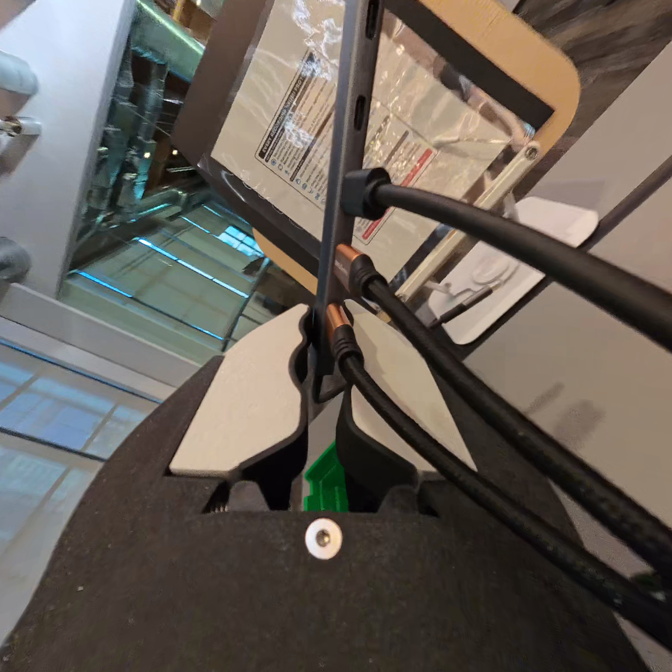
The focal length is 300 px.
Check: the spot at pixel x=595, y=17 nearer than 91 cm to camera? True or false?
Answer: false
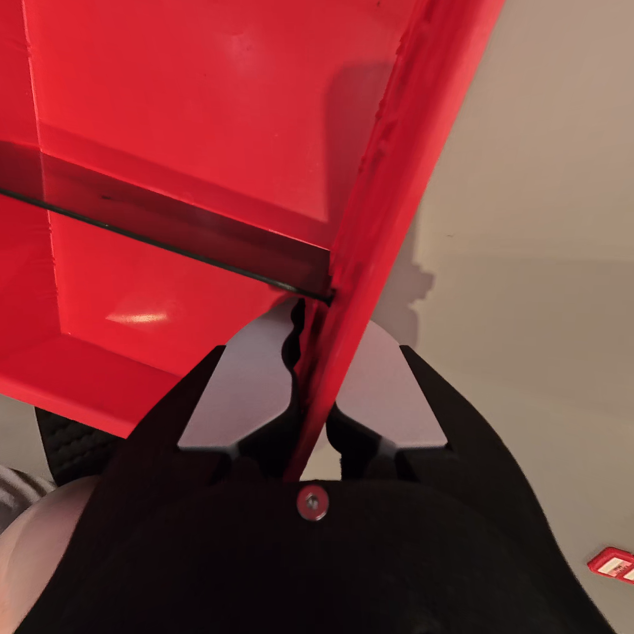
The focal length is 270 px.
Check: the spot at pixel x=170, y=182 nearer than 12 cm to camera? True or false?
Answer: false
